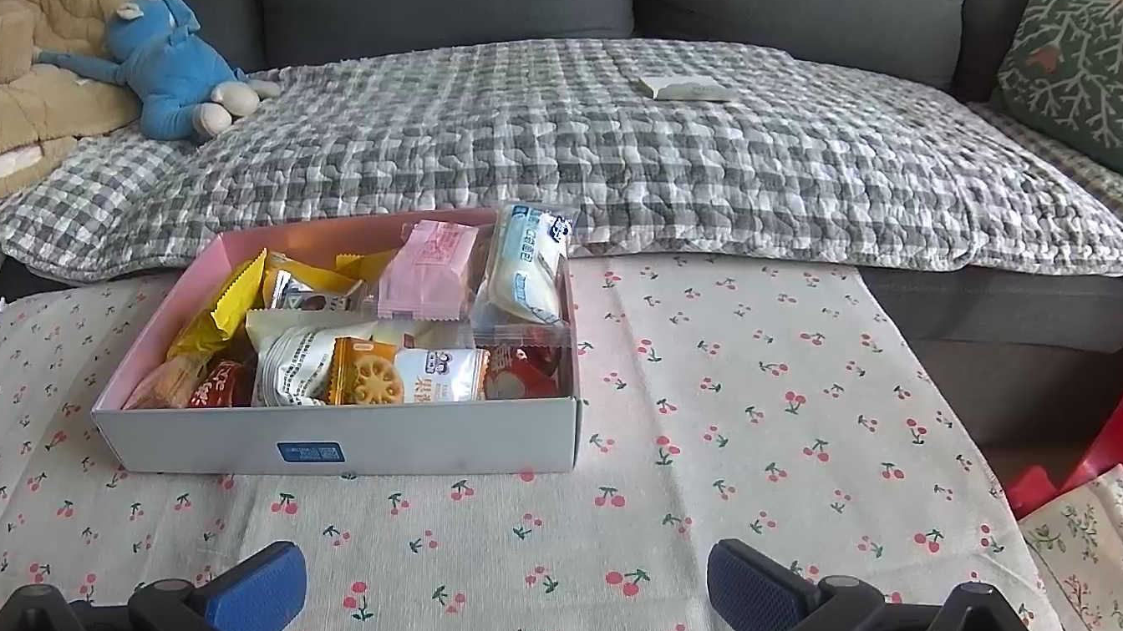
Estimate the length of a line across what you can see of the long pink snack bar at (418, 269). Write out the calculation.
Actual size ≈ 3.8 cm
Endpoints: (388, 265), (469, 276)
Size in the image = sqrt((469 - 388)^2 + (276 - 265)^2) = 82 px
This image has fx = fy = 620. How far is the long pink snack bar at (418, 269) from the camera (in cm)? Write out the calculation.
Distance = focal length * actual size / size in the image = 620 * 3.8 / 82 = 28.7 cm
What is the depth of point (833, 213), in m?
0.40
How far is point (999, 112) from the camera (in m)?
0.66
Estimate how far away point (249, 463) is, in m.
0.29
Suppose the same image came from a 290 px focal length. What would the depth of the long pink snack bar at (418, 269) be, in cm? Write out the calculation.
Distance = focal length * actual size / size in the image = 290 * 3.8 / 82 = 13.4 cm
